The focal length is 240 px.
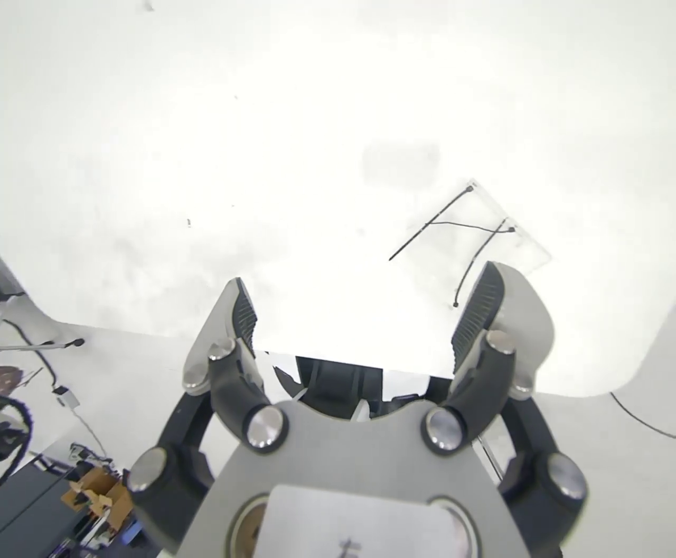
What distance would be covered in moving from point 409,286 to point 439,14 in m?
0.23

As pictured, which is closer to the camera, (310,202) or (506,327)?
(506,327)

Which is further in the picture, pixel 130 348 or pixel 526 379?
pixel 130 348

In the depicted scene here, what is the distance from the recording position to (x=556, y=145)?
7.26 inches

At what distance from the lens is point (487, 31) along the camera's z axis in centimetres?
16.9

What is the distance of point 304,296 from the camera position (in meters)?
0.31

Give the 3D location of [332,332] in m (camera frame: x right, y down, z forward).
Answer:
(-0.035, 0.098, 0.323)

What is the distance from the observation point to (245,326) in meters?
0.10

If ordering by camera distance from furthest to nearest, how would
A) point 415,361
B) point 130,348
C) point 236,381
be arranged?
point 130,348 → point 415,361 → point 236,381

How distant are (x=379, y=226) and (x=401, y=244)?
31 mm

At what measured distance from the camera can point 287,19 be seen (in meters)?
0.19

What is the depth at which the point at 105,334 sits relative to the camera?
1.74 m

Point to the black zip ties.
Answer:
(431, 221)

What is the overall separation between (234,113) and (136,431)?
3.48 meters

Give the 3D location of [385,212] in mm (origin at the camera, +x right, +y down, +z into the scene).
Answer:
(28, -49, 240)

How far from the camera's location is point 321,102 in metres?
0.21

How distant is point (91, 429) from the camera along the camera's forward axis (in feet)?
8.46

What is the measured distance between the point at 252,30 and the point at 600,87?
0.903 ft
